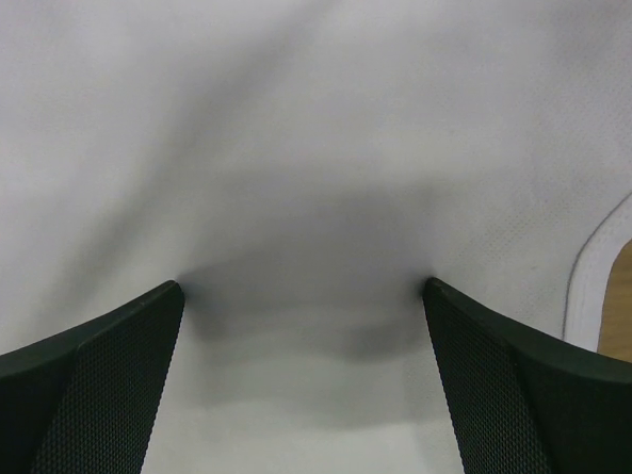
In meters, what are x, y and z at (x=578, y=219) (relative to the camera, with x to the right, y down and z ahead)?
(0.091, -0.006, 0.144)

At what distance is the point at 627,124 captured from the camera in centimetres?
13.5

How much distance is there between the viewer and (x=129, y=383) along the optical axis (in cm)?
10.8

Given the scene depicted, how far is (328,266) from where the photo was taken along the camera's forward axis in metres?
0.15

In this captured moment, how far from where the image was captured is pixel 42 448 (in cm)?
7.5

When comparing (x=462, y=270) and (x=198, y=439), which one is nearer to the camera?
(x=462, y=270)

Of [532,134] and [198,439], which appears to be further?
[198,439]

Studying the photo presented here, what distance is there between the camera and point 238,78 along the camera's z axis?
0.13 meters

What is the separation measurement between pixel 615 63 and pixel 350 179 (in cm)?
9.1

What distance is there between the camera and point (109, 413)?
0.10 meters

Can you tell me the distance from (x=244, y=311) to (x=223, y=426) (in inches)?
2.10

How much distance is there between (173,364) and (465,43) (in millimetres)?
155

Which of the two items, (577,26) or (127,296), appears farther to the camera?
(127,296)

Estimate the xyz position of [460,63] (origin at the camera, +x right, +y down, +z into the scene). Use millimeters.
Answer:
(46, -55, 131)

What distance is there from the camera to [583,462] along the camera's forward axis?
0.208 feet

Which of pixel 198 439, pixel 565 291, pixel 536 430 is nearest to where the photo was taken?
pixel 536 430

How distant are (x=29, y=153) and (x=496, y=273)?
0.17m

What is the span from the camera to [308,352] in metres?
0.16

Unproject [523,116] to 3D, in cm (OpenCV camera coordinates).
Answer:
(6.8, -3.9, 13.5)

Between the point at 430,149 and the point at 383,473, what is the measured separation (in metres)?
0.14

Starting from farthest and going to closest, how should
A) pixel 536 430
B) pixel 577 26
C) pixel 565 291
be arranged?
1. pixel 565 291
2. pixel 577 26
3. pixel 536 430

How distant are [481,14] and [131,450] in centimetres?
16.0

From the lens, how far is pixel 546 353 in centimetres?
8.1
